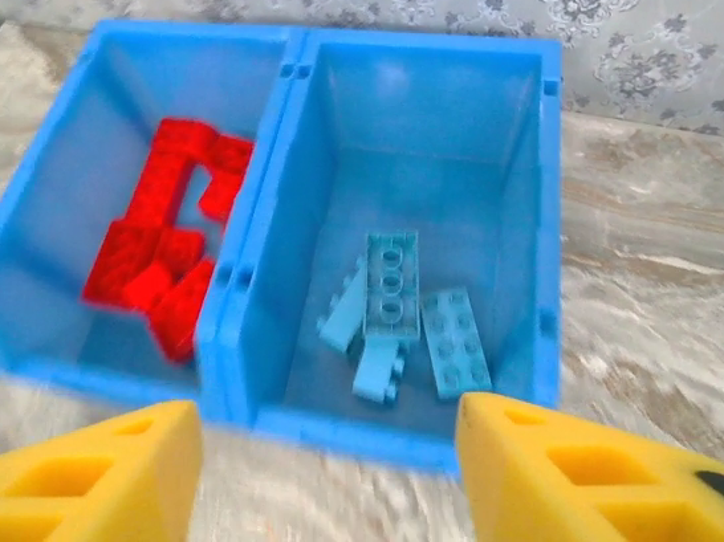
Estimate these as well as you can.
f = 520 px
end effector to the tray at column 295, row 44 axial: 27 centimeters
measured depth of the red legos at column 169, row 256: 37 centimeters
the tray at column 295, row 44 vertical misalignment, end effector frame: Up: 4 centimeters
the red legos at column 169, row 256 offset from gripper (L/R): Left: 11 centimeters
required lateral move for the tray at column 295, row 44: Left
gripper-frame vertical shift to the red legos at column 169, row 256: Down: 11 centimeters
